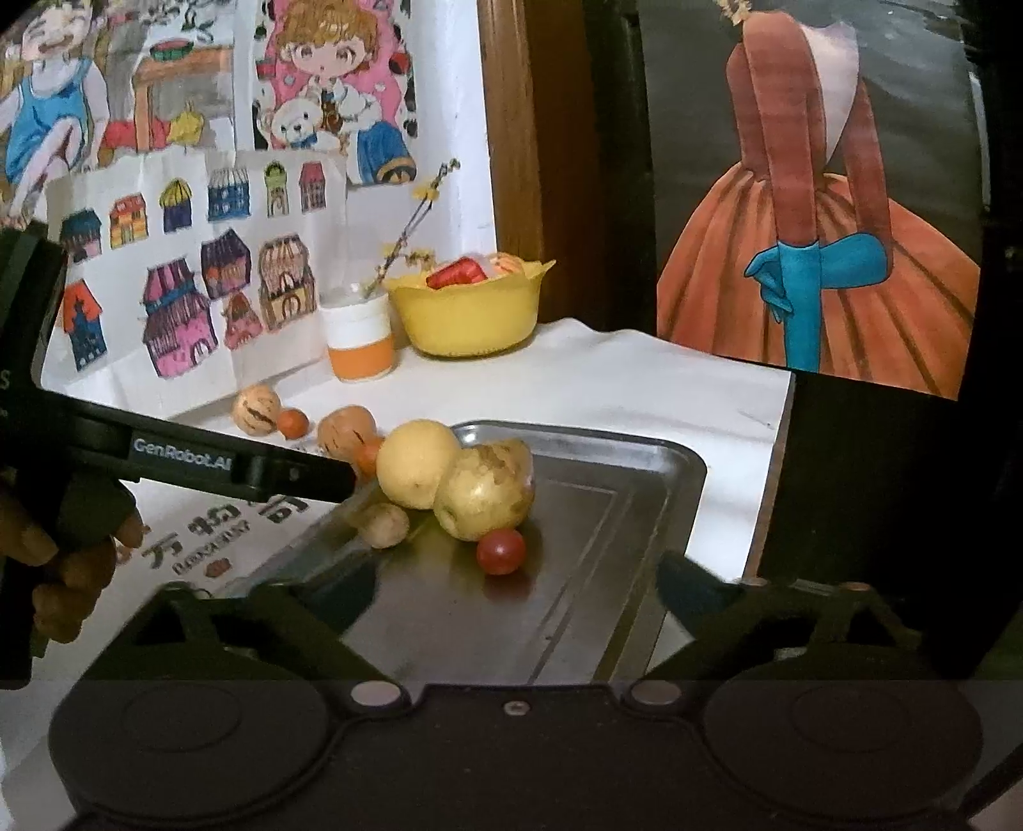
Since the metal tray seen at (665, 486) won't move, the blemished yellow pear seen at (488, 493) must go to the right in the image to meet it.
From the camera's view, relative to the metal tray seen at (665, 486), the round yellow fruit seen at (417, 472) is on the left.
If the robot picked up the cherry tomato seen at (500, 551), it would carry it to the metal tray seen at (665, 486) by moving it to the right in the frame.
